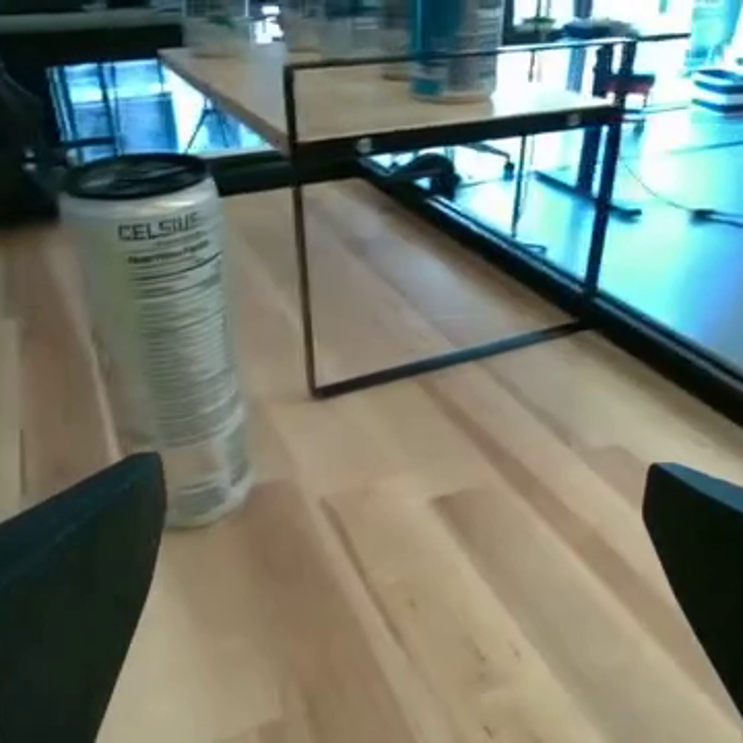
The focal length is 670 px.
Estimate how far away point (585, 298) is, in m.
0.459
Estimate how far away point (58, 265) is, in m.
0.569
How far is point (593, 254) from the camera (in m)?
0.436
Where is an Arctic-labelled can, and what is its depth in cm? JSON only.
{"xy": [141, 203], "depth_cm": 22.5}
